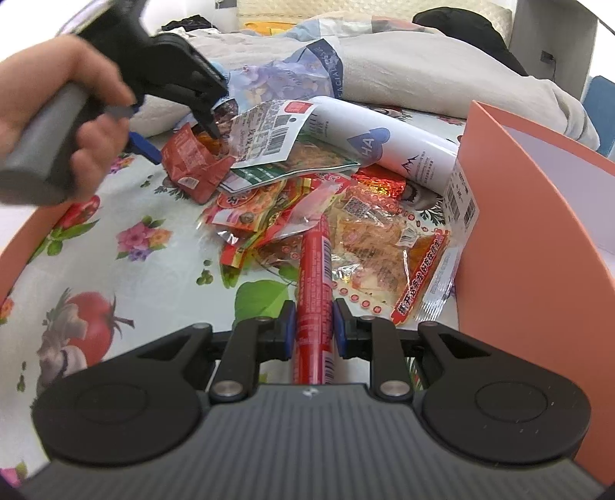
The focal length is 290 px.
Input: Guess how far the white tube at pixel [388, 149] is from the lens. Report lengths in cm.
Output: approximately 28.6 cm
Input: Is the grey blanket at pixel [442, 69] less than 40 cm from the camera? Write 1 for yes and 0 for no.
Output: 0
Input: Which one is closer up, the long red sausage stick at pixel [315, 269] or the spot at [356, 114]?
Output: the long red sausage stick at pixel [315, 269]
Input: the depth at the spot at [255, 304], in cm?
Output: approximately 18.1 cm
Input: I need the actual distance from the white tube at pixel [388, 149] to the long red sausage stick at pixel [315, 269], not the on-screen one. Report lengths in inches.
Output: approximately 7.5 in
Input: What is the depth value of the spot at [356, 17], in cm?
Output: approximately 74.2 cm
